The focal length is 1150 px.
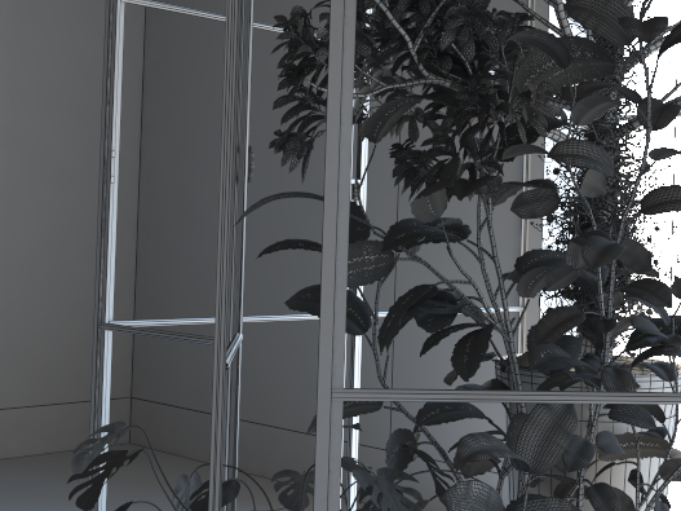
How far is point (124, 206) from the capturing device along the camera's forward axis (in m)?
8.01

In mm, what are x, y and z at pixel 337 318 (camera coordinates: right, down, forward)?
(-3, 118, 2157)

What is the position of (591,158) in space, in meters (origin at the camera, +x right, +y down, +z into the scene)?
(0.49, -0.19, 2.21)

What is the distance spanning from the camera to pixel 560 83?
3.08m

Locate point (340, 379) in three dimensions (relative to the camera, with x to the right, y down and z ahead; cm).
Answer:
(0, 23, 216)

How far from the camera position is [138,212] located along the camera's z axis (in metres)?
8.07

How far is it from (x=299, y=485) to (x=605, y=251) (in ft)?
5.36

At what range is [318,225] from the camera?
21.9ft

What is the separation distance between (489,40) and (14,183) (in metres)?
5.27

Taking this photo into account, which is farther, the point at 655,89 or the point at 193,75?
the point at 193,75

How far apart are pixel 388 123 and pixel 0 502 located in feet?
13.3

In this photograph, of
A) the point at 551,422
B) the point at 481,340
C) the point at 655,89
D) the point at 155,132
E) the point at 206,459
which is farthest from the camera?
the point at 155,132

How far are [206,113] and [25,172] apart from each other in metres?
1.20

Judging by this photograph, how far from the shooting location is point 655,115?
7.31 ft

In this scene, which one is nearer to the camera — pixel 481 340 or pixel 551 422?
pixel 551 422

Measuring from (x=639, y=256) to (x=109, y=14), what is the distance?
217 cm

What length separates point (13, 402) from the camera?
7530 mm

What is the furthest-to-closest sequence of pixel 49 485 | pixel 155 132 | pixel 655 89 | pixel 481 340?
pixel 155 132
pixel 49 485
pixel 655 89
pixel 481 340

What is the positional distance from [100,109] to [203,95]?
786mm

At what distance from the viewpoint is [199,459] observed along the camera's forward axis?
7508mm

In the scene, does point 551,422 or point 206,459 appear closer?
point 551,422

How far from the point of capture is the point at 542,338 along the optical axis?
91.6 inches

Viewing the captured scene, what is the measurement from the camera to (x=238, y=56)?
3.39 meters
